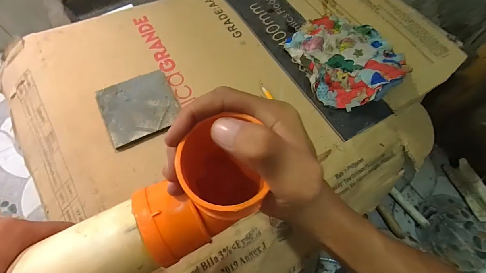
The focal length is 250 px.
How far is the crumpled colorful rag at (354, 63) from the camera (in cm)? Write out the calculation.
Opposite edges: (312, 19), (378, 99)
True size ≈ 15.7 cm
Apparent size = sqrt((378 - 312)^2 + (99 - 19)^2) = 104 px
Depth = focal length * true size / apparent size = 250 * 15.7 / 104 = 37.7 cm
